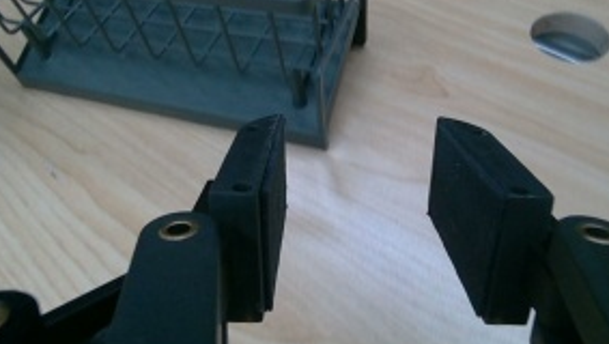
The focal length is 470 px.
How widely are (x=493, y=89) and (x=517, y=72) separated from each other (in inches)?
0.88

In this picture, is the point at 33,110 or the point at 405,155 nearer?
the point at 405,155

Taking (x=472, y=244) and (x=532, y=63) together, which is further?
(x=532, y=63)

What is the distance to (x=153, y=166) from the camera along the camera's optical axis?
283mm

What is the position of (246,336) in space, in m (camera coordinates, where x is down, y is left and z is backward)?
(0.075, 0.026, -0.221)

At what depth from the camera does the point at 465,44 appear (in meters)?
0.305

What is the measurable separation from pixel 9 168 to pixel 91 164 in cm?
5.5

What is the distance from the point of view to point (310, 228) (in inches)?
9.71

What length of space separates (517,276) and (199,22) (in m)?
0.285

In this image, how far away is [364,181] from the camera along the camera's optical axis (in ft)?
0.845

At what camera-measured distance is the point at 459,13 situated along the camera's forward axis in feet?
1.055

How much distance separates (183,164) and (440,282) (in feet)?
0.518

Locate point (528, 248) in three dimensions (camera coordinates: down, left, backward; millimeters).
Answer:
(12, -36, -75)

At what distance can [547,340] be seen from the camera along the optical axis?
0.070 metres

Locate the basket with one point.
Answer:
(179, 22)

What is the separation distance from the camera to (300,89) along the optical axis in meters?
0.266

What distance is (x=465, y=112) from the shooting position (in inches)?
10.81

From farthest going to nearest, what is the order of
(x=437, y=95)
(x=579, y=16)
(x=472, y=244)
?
(x=579, y=16), (x=437, y=95), (x=472, y=244)
